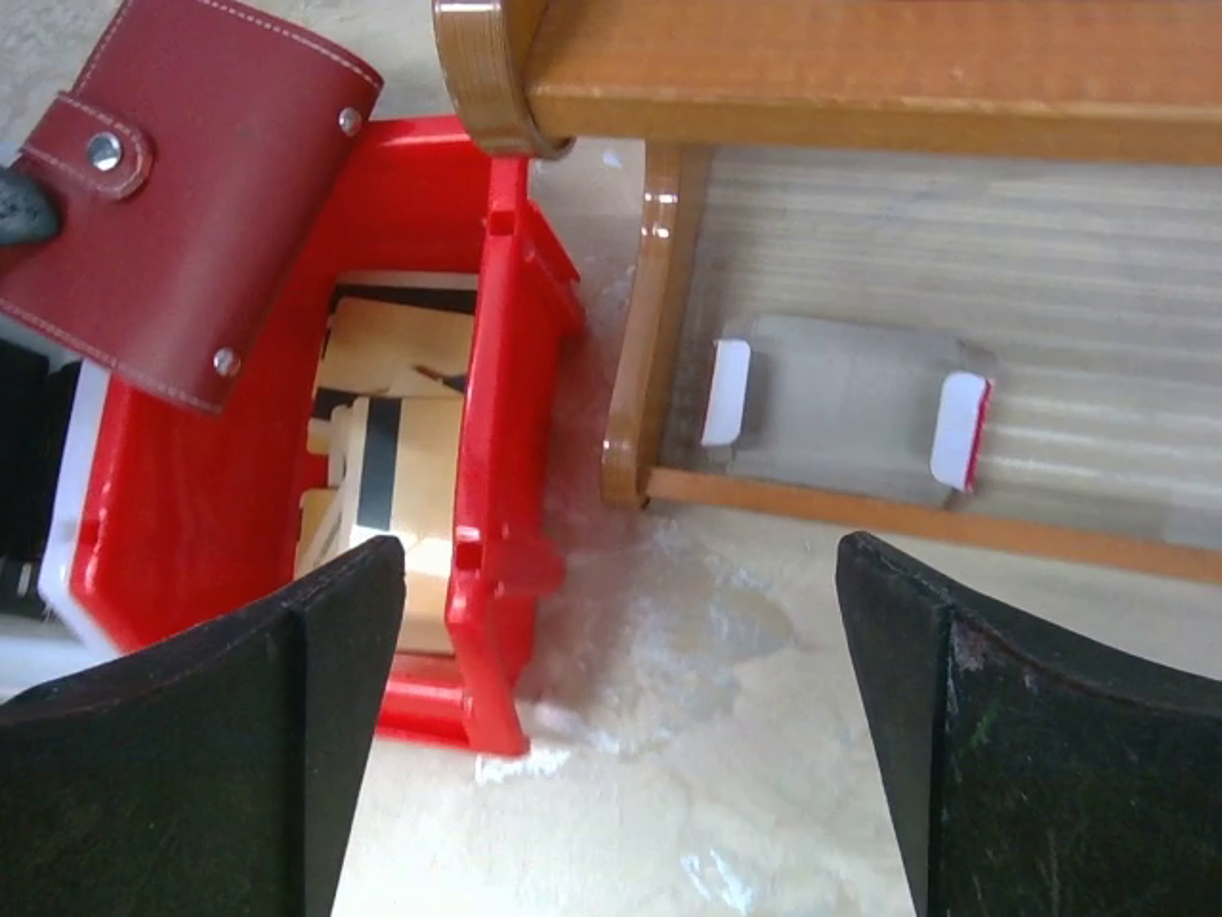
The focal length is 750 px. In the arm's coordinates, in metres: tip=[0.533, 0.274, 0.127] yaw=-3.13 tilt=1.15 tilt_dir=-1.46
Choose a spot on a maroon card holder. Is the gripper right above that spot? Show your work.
Maroon card holder: at (193, 151)
Where the gripper would land: (687, 591)
Offset right in the image ≈ -0.116 m
Offset up in the image ≈ 0.108 m
Image right, in the arm's axes = (cos(yaw), sin(yaw)) = (cos(-3.13), sin(-3.13)) = (-1.000, -0.012)
Image up, in the arm's axes = (-sin(yaw), cos(yaw)) = (0.012, -1.000)
Move = offset right × image right + offset up × image up = -0.116 × (-1.000, -0.012) + 0.108 × (0.012, -1.000) = (0.117, -0.107) m
New position = tip + move = (0.533, 0.274) + (0.117, -0.107) = (0.650, 0.167) m
Distance to move = √(0.117² + (-0.107)²) = 0.159 m
Lined up (within 0.02 m)? 0.159 ≥ 0.02, so no
